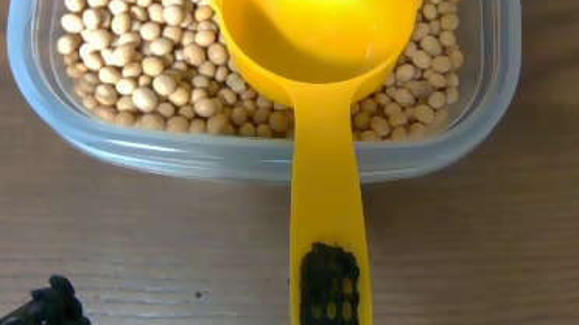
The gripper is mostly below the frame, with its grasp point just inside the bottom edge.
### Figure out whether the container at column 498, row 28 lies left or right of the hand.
right

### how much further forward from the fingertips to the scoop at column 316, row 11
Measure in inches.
4.6

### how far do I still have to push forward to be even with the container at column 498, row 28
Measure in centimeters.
9.3

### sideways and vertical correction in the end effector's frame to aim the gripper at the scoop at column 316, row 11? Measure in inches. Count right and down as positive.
-0.1, -1.3

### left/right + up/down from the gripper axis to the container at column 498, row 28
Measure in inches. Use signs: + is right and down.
2.3, -1.3

